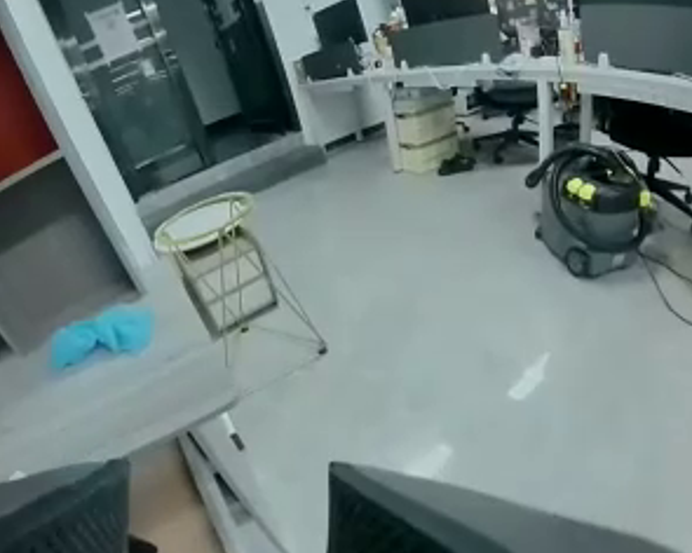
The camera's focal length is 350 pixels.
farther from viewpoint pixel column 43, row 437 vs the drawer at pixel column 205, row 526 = The drawer at pixel column 205, row 526
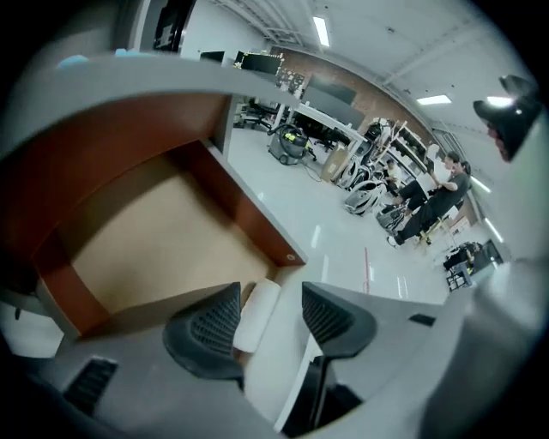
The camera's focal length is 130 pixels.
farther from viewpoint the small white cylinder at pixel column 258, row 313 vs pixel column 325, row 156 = Pixel column 325, row 156
